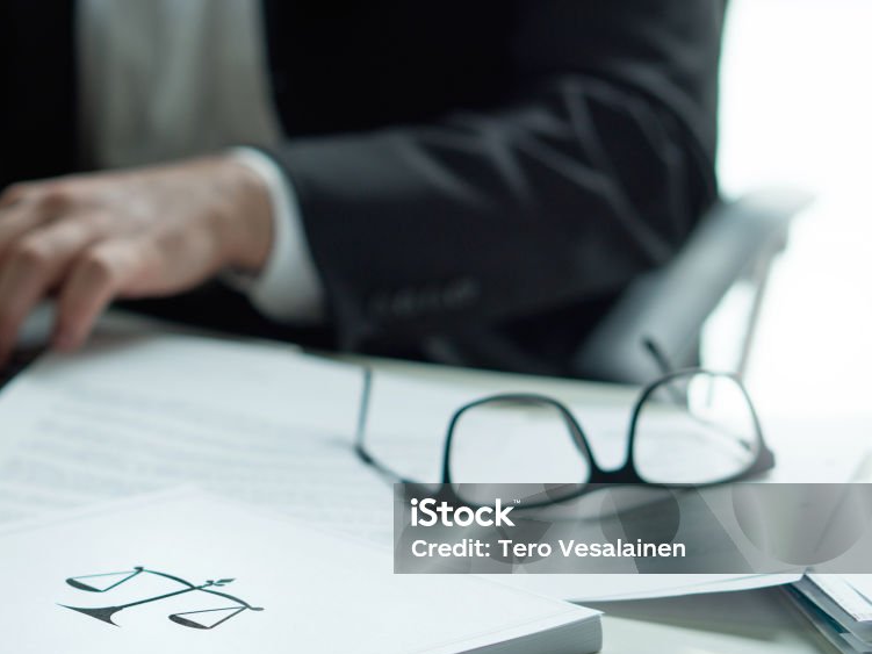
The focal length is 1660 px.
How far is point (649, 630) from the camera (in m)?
0.52
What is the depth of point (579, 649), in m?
0.50
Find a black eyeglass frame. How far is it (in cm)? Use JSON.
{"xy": [577, 435], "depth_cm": 60.3}
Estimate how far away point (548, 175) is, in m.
0.95
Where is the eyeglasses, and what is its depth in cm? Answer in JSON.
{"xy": [564, 457], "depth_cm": 64.0}
